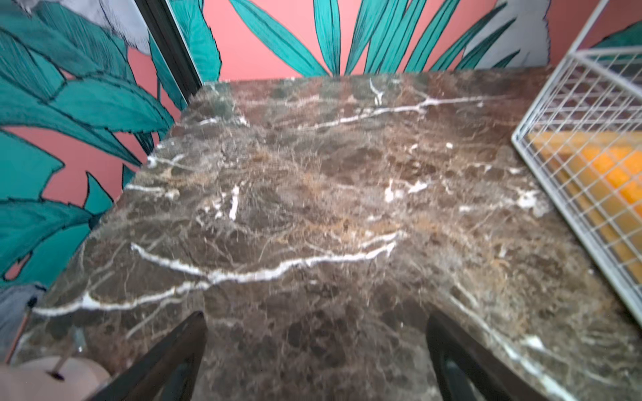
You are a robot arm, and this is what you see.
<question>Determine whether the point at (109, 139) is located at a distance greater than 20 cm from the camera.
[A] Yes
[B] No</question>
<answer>A</answer>
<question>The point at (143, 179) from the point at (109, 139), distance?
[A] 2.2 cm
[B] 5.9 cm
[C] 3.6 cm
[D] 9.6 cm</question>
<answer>D</answer>
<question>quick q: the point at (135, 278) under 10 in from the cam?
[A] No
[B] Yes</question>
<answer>B</answer>
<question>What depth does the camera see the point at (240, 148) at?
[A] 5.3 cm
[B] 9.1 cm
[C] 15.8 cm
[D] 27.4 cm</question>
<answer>D</answer>
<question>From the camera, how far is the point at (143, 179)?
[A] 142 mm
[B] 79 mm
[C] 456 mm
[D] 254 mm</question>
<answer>D</answer>
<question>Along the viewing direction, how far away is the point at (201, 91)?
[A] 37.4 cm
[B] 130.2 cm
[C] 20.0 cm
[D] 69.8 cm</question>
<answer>A</answer>
